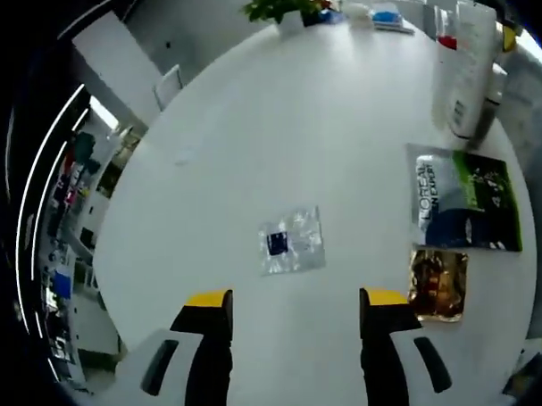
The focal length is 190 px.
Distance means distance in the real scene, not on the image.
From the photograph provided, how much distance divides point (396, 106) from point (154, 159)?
0.58 meters

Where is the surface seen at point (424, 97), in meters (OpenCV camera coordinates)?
(0.231, -0.169, 0.185)

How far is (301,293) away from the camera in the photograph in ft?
0.51

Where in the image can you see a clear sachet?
(291, 242)

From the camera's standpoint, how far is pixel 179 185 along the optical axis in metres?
0.32

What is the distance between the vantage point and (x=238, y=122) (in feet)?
1.08

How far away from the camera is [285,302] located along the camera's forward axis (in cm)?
15.8

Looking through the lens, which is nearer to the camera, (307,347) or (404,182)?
(307,347)

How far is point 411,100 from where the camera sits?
194 mm

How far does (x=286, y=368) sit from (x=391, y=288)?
0.12m

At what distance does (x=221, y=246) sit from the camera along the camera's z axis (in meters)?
0.22

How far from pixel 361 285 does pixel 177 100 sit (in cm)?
97.2

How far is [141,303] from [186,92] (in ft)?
2.84

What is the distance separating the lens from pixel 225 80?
0.53m

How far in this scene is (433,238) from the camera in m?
0.12

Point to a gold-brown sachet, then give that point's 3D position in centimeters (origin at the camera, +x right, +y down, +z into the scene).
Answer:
[439, 283], at (14.1, 6.8, 10.1)

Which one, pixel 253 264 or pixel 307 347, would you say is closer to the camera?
pixel 307 347

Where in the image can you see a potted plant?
(285, 6)

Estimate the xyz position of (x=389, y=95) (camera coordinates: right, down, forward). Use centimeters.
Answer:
(17.7, -16.9, 21.4)

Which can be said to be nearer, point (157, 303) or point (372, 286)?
point (372, 286)
